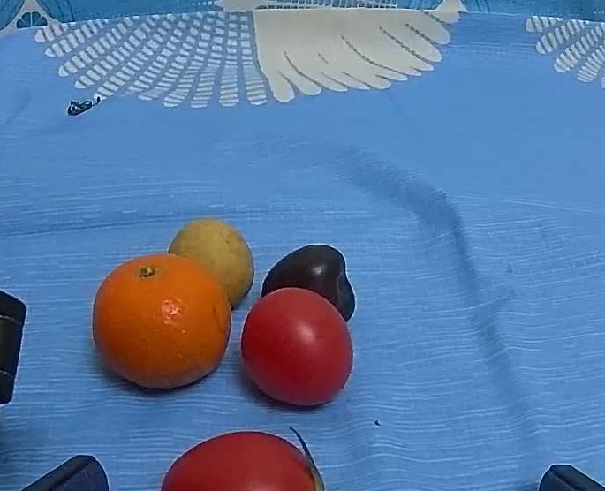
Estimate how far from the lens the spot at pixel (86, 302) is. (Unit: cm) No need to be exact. Approximately 21 centimeters
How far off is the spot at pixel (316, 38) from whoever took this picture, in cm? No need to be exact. Approximately 39 centimeters
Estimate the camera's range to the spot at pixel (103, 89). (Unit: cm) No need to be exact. Approximately 34 centimeters
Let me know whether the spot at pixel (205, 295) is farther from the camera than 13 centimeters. Yes
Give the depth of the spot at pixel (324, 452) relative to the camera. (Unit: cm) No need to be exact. Approximately 16 centimeters
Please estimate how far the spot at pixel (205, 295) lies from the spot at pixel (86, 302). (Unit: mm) Approximately 55 millimeters
